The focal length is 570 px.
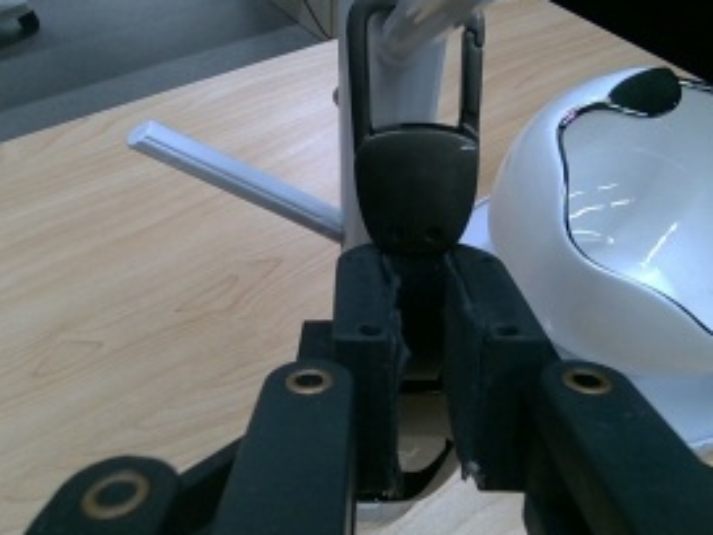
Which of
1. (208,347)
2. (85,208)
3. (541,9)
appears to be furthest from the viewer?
(541,9)

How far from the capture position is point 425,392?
0.369ft

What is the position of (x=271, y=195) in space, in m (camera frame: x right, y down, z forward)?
(-0.019, -0.016, 0.130)

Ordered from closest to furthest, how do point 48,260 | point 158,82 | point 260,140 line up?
point 48,260 < point 260,140 < point 158,82

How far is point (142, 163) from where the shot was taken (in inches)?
14.21

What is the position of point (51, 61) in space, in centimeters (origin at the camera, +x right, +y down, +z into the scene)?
(-81.5, -54.9, 150.2)

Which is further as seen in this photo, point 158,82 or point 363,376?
point 158,82

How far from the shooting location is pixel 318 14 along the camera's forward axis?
158.8cm

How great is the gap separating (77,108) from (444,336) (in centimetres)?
149.4

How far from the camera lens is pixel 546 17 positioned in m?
0.522

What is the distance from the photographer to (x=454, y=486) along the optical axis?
0.775ft

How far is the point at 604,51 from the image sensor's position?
48.5 centimetres

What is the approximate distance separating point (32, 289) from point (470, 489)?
0.774 ft

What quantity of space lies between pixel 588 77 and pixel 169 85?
1.234 metres

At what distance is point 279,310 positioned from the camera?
11.43 inches

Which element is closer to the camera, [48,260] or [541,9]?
[48,260]

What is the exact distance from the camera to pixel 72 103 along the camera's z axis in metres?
1.381

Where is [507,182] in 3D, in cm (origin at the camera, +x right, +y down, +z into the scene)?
(6.4, -3.6, 24.0)

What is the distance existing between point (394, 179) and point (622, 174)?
0.727 ft

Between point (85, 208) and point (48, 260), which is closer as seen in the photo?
point (48, 260)

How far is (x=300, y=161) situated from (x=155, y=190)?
9.1 centimetres

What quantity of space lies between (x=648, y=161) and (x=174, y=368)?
25.1 centimetres

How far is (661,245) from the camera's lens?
0.289 meters
